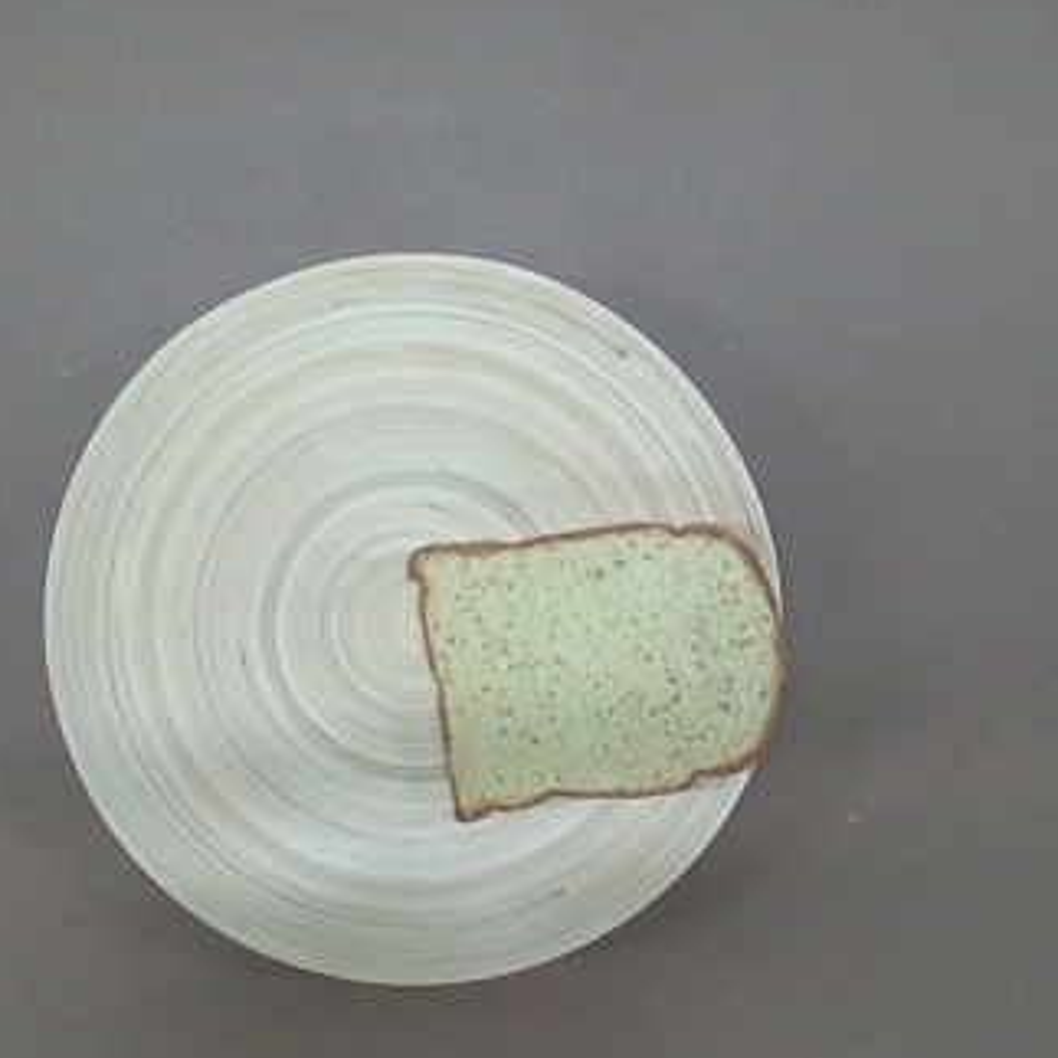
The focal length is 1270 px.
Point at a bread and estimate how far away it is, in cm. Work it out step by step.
Position in the image: (604, 660)
Endpoints: (436, 685), (780, 636)
Apparent size = sqrt((780 - 436)**2 + (685 - 636)**2) = 347 px
Real size ~ 13.9 cm
Depth = focal length * real size / apparent size = 1270 * 13.9 / 347 = 50.9 cm
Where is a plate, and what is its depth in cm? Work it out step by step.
Position in the image: (371, 407)
Endpoints: (350, 978), (462, 260)
Apparent size = sqrt((462 - 350)**2 + (978 - 260)**2) = 727 px
Real size ~ 30.1 cm
Depth = focal length * real size / apparent size = 1270 * 30.1 / 727 = 52.6 cm
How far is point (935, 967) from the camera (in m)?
0.57
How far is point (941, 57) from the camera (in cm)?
51.7
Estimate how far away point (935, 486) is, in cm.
54.0
